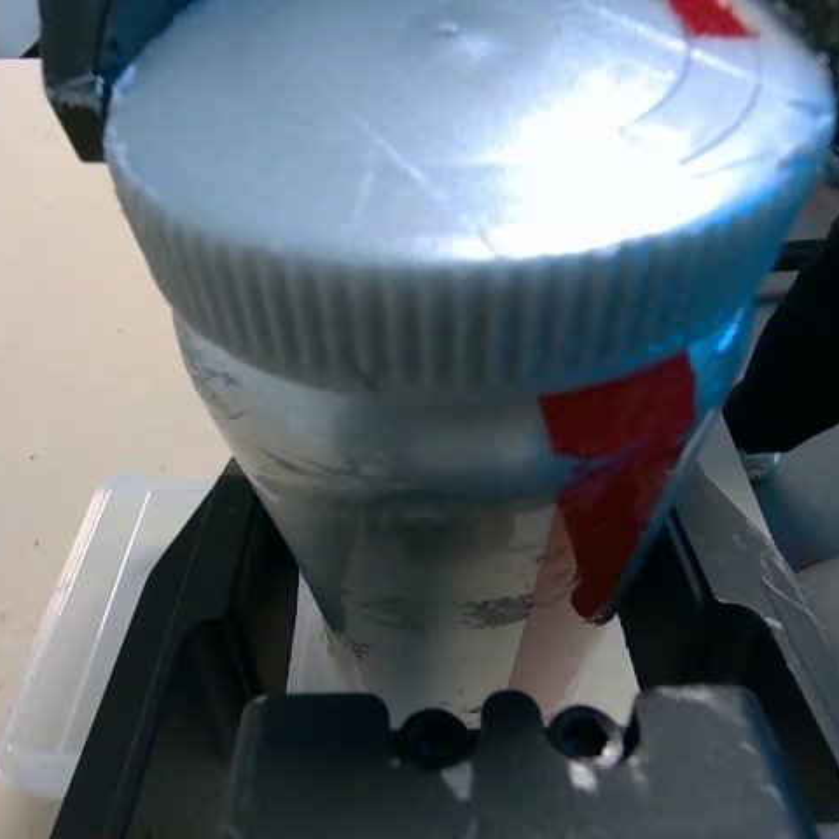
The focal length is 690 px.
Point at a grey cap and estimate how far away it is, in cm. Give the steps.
Location: (387, 196)
Endpoints: (121, 197), (803, 197)
Size in pixels = 803 - 121 = 682 px
True size ~ 5.1 cm
Depth = focal length * true size / size in pixels = 690 * 5.1 / 682 = 5.2 cm
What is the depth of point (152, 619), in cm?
7.9
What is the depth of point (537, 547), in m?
0.07
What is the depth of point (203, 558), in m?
0.09
